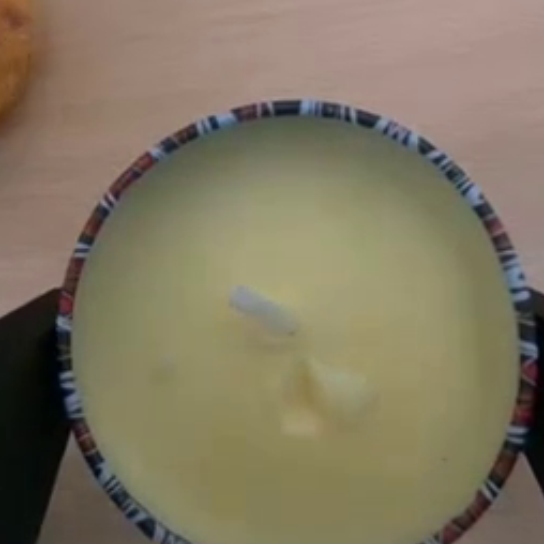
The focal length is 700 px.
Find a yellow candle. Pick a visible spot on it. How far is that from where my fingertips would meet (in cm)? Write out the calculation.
Where the fingertips would meet: pixel (283, 315), depth ≈ 10.9 cm
Yellow candle: pixel (300, 341), depth ≈ 8.5 cm
Ahead = object depth - fingertip depth = 8.5 - 10.9 = -2.4 cm
Right of the fingertips ≈ 0.0 cm
Down from the fingertips ≈ -0.1 cm
Straight-line distance = sqrt(ahead^2 + right^2 + down^2) = sqrt((-2.4)^2 + 0.0^2 + (-0.1)^2) = 2.4 cm
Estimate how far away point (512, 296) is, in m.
0.081
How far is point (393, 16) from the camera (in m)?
0.132
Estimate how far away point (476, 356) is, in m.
0.081
